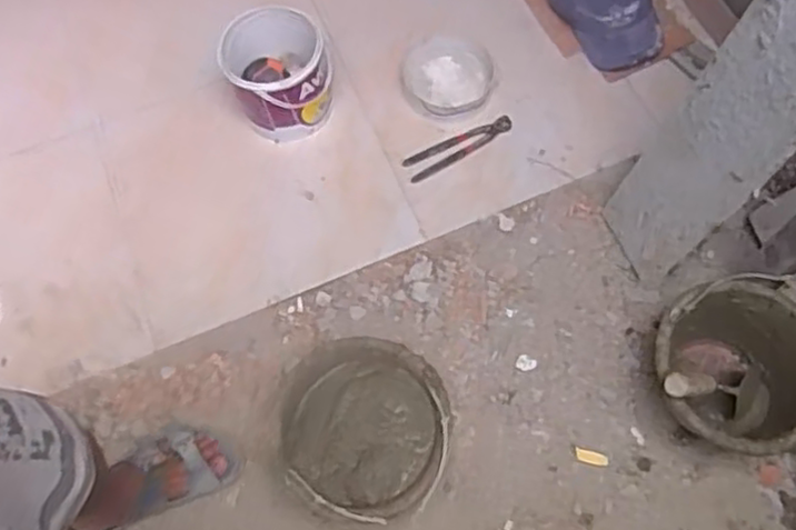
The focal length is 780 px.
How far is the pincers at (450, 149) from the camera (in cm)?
145.7
